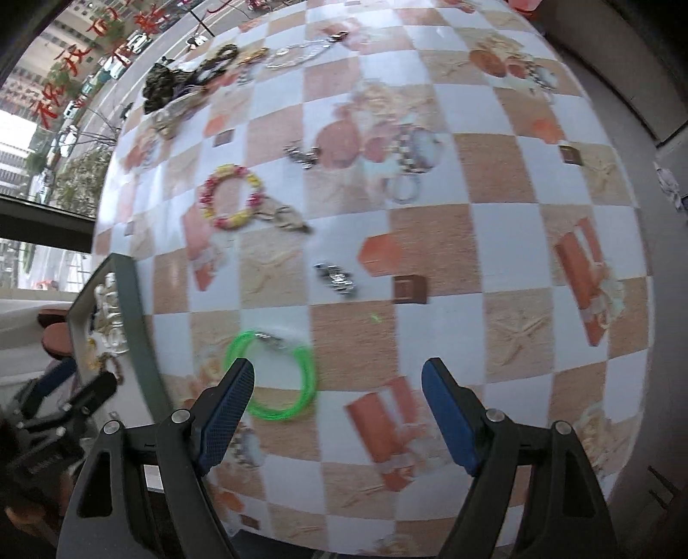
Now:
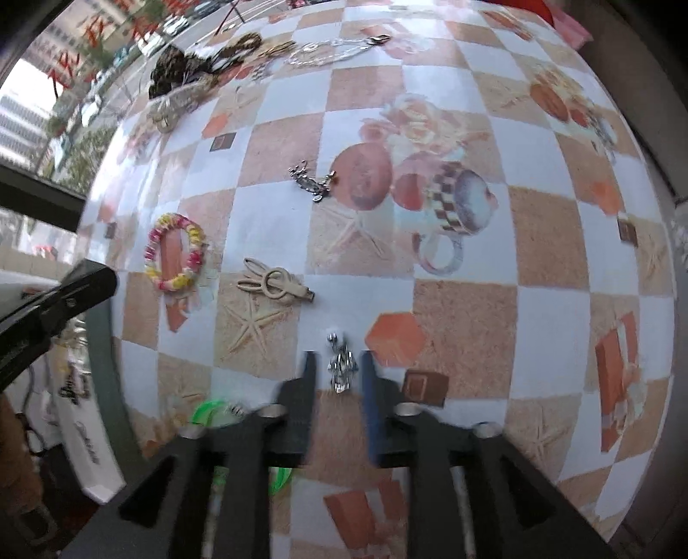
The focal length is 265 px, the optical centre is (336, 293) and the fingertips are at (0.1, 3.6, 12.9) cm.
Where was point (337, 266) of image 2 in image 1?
[328, 210]
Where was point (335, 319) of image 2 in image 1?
[332, 248]
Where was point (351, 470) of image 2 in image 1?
[362, 372]
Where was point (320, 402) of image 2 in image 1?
[329, 315]
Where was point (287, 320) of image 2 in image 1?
[296, 257]
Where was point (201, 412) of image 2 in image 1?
[233, 349]
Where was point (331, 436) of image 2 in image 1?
[342, 343]
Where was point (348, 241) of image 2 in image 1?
[334, 192]
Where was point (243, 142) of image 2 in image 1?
[241, 136]
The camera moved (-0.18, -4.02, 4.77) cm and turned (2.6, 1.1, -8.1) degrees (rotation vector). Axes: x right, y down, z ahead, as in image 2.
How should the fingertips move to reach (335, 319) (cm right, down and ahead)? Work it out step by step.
Match in image 1: (332, 248)
Lens distortion: small
Without the rotation = (332, 248) rotated by (-2.6, -1.1, 8.1) degrees = (332, 260)
Disparity in y = 260 - 319 = -59 px
Pixels from centre = 260 - 293 = -33 px
Depth = (focal length * move down - pixels from centre * move ahead) / disparity = (265 * (-4.02) - (-33) * 4.77) / (-59) = (-1065.3 - (-157.41)) / (-59) = -907.89 / (-59) = 15.4 cm
Right of the camera = (x - centre x) * depth / focal length = (335 - 336) * 15.4 / 265 = -0.1 cm
Down from the camera = (y - centre y) * depth / focal length = (319 - 293) * 15.4 / 265 = 1.5 cm
Offset = (right, down, depth) - fingertips = (-0.1, 1.5, 15.4) - (0.1, 3.6, 12.9) = (-0.2, -2.1, 2.5) cm
Is that point where the fingertips would close? no
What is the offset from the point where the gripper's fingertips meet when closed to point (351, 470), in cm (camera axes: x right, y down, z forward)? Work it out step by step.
Match in image 1: (362, 372)
Lens distortion: too large to triangulate
Estimated depth: about 13.7 cm
Right of the camera: about 0.9 cm
Down from the camera: about 10.9 cm
Offset = (right, down, depth) - fingertips = (0.9, 10.9, 13.7) - (0.1, 3.6, 12.9) = (0.8, 7.3, 0.8) cm
Is that point where the fingertips would close? no
